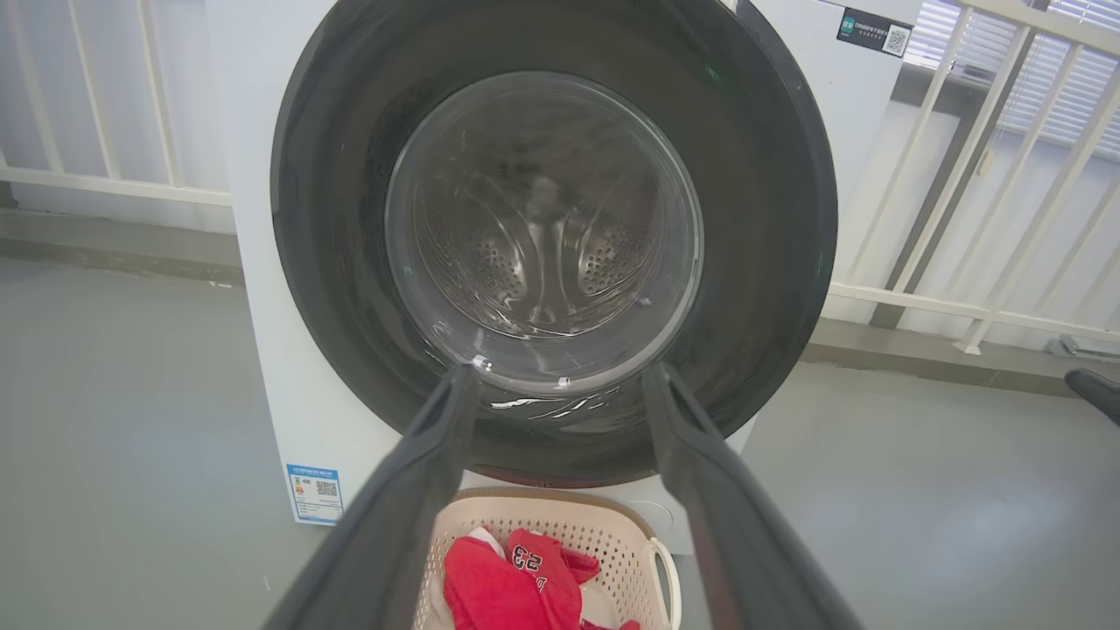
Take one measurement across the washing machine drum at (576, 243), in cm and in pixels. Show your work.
True span ≈ 49.1 cm
Edges: (277, 243), (834, 243)
Span in the image = 834 − 277 = 557 px
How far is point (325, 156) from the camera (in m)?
0.366
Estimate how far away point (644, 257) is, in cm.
46.2
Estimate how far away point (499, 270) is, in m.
0.499
